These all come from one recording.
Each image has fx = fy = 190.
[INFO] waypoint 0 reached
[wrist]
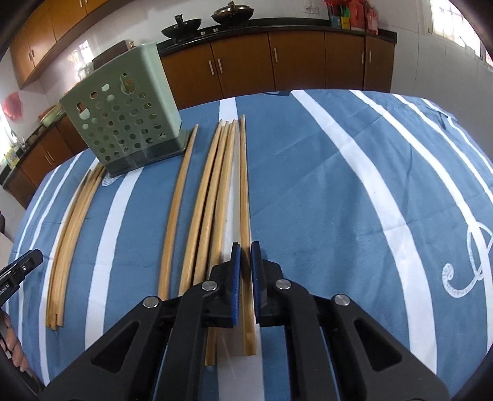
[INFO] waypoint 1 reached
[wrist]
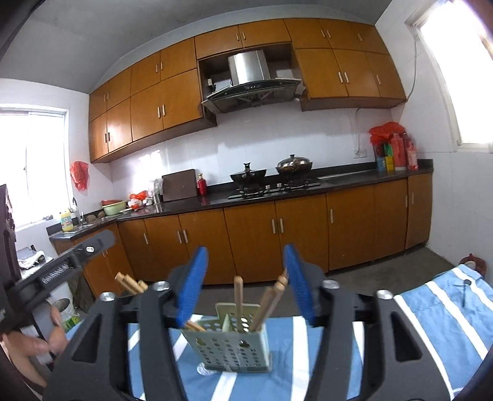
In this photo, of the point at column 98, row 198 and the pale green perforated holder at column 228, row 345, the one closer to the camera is the pale green perforated holder at column 228, row 345.
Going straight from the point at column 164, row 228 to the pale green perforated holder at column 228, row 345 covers 1424 millimeters.
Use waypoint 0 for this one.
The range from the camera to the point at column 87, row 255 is 144 millimeters.
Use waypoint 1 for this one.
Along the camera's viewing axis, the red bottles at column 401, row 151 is 1271 millimeters out.
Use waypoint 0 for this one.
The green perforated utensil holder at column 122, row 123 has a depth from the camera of 171 millimeters.
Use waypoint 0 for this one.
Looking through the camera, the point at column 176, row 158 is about 216 millimeters away.
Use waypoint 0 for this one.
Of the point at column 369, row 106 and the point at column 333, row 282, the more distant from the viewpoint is the point at column 369, row 106.
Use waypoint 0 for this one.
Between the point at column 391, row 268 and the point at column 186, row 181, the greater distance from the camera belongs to the point at column 186, row 181.
